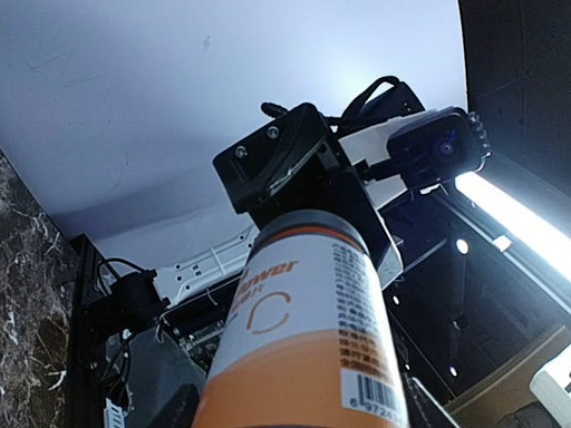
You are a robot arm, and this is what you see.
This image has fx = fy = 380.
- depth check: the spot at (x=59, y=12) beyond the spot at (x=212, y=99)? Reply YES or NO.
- NO
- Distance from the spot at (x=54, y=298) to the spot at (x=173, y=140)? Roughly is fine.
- 35 cm
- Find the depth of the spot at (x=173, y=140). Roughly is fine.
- 68 cm
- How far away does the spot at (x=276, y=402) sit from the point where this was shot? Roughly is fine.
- 6 cm
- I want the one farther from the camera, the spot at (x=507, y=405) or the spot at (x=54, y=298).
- The spot at (x=507, y=405)
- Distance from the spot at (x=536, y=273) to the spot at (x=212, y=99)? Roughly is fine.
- 67 cm
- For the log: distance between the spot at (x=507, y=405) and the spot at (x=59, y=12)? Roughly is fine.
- 288 cm
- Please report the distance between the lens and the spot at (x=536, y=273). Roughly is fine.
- 59 cm
